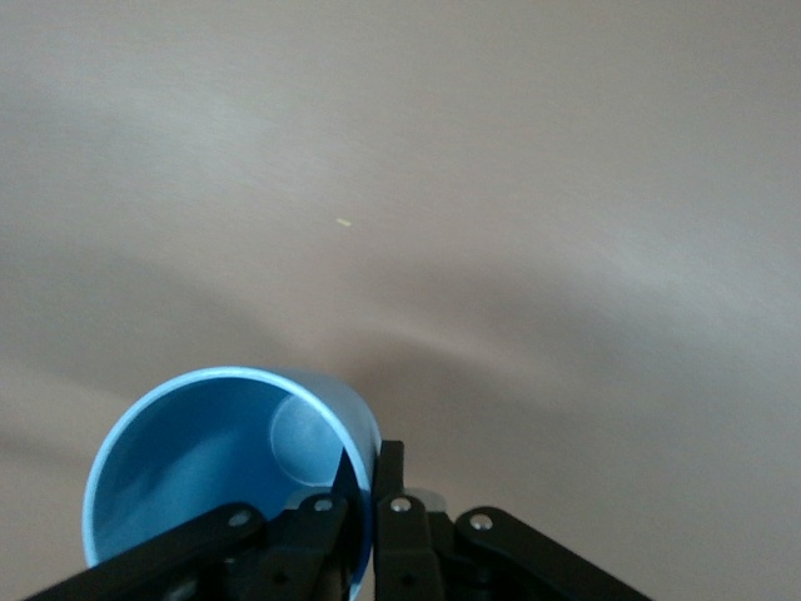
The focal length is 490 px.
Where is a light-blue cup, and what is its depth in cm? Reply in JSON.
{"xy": [223, 435], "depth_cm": 19.2}
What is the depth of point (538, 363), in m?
0.28
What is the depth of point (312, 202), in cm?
26.6
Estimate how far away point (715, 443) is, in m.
0.30
